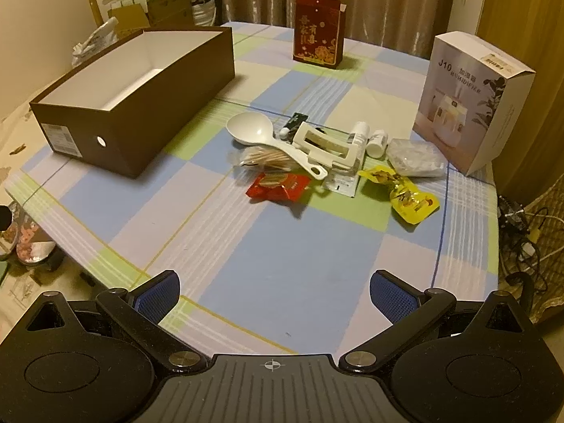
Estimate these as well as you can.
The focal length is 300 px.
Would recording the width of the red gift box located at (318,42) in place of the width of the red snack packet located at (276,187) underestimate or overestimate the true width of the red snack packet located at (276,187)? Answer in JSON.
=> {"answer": "overestimate"}
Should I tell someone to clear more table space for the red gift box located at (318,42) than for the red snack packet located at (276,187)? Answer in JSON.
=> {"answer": "yes"}
